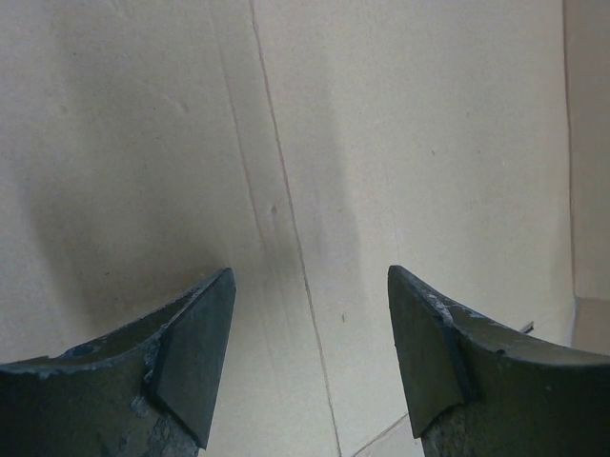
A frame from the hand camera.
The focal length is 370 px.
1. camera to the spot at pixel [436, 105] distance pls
20.3 cm
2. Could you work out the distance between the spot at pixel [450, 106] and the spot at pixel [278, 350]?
16.0 cm
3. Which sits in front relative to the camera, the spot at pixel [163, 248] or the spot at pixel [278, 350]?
the spot at pixel [163, 248]
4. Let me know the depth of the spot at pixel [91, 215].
12.5 cm
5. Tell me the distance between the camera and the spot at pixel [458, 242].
22.3 cm
